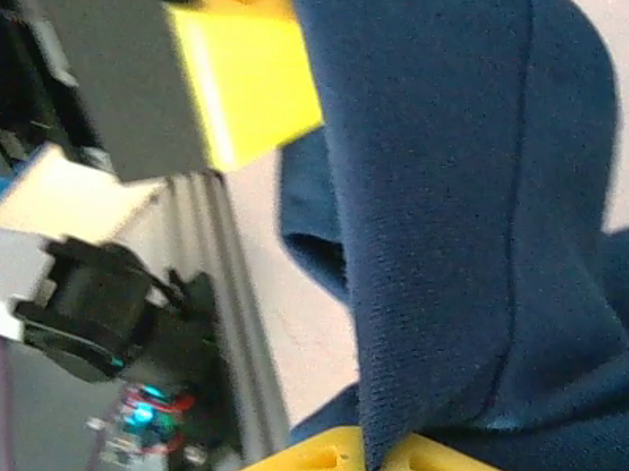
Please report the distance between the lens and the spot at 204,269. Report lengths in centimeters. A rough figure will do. Close to 61 centimeters.
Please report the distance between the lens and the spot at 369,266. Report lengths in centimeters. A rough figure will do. Close to 9 centimeters.
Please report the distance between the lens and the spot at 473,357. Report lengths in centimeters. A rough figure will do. Close to 10 centimeters.
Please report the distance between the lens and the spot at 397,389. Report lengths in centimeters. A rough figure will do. Close to 9 centimeters.
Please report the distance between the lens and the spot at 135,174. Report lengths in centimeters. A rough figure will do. Close to 14 centimeters.
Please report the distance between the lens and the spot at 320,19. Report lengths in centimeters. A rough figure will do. Close to 9 centimeters.
